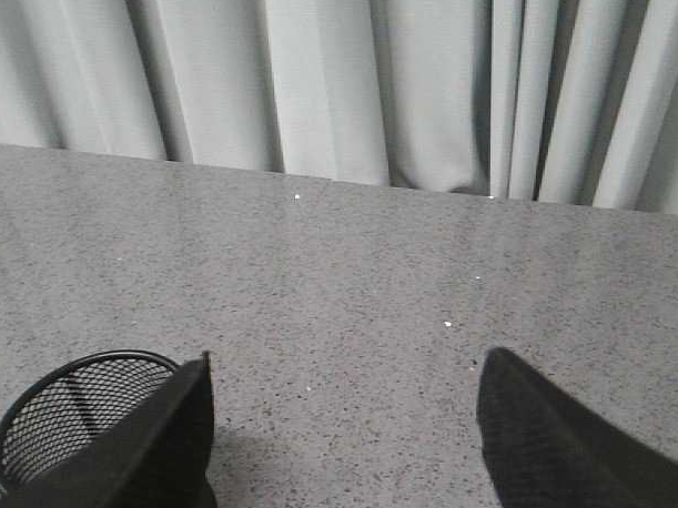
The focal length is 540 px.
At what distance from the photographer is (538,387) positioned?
0.09 m

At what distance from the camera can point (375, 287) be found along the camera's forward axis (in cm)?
47.8

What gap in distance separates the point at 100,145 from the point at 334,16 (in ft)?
1.19

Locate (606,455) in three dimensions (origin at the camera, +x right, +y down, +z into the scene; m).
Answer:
(0.036, 0.027, 0.073)

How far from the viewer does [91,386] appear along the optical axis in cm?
28.9

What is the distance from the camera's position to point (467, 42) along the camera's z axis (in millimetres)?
530

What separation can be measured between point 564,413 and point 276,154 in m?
0.63

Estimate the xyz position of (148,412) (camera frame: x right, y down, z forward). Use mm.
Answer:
(-31, 26, 90)

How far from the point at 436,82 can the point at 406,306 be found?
261mm

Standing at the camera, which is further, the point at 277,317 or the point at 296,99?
the point at 296,99

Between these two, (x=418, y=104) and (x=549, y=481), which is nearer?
(x=549, y=481)

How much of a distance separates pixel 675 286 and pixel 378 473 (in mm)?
318

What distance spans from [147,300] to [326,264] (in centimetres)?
15.9

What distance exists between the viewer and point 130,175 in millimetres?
652

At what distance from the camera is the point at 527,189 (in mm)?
605

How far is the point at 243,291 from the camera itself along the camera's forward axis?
0.48m

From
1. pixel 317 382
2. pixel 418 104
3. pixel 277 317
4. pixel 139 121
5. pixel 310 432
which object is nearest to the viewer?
pixel 310 432

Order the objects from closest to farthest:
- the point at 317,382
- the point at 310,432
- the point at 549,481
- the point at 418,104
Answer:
the point at 549,481
the point at 310,432
the point at 317,382
the point at 418,104

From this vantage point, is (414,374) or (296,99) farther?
(296,99)

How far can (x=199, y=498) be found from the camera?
0.339ft

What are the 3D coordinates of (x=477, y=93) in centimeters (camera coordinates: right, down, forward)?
(14.6, -16.8, 56.8)

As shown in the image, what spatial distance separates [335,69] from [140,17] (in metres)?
0.24

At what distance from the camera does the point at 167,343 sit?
427 millimetres
